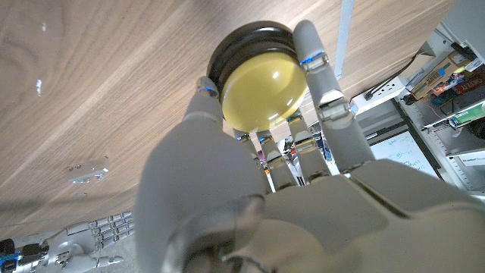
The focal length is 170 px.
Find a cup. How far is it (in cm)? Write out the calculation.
Position in the image: (87, 168)
Edges: (64, 176), (108, 167)
Apparent span = √((108 - 64)² + (176 - 167)²) = 45 px
Physical span ≈ 9.8 cm
Depth = focal length · physical span / apparent span = 170 · 9.8 / 45 = 37.0 cm
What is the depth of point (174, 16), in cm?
17.9
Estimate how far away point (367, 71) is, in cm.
45.1
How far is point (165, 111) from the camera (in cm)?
31.0
